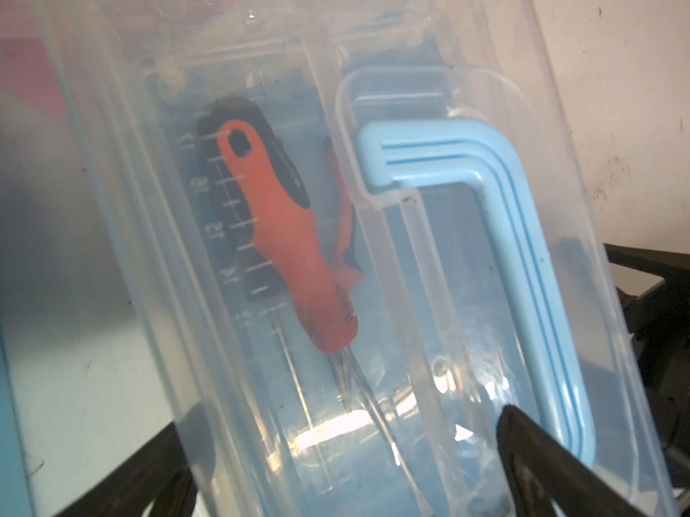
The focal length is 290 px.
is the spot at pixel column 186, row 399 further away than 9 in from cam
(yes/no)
no

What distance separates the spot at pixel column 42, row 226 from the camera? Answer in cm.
about 16 cm

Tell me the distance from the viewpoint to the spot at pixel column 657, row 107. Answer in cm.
about 28 cm

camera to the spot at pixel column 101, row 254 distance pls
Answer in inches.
about 7 in

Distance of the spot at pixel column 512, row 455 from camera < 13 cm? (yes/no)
yes

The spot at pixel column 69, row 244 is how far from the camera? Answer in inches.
about 7 in

